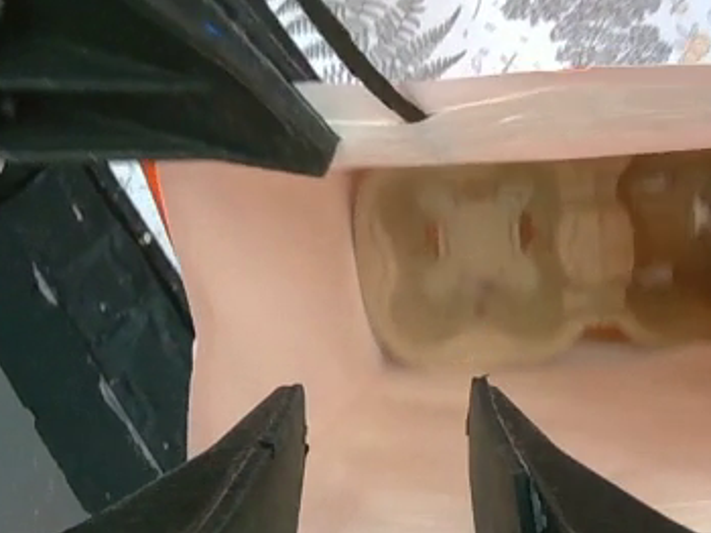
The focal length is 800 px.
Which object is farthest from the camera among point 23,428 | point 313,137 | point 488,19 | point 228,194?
point 23,428

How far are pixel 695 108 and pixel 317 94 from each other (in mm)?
85

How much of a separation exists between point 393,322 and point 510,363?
5.4 cm

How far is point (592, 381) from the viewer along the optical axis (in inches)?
12.36

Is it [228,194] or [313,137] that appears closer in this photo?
[313,137]

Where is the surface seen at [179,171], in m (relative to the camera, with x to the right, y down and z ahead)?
(-0.045, -0.024, 0.209)

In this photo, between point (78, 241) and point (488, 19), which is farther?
point (78, 241)

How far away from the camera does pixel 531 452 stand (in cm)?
10.4

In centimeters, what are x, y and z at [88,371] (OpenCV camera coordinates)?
(-16.7, 6.6, 50.6)

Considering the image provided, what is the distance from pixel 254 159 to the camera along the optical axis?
7.62 inches

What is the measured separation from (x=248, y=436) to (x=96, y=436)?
0.42 meters

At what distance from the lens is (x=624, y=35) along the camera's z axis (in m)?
0.45

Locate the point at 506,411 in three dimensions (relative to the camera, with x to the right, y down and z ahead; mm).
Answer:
(24, 23, 123)

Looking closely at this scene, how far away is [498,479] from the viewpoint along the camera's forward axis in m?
0.10

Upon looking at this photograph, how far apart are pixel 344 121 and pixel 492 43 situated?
30.8cm

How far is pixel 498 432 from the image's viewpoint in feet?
0.37

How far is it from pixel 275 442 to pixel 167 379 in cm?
39.8

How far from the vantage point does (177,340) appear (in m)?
0.50

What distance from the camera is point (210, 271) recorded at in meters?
0.23

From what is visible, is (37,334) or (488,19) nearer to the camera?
(488,19)

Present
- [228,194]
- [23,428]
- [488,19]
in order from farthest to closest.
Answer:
[23,428]
[488,19]
[228,194]

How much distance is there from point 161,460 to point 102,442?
0.134 feet

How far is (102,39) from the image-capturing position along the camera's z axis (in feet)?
0.54
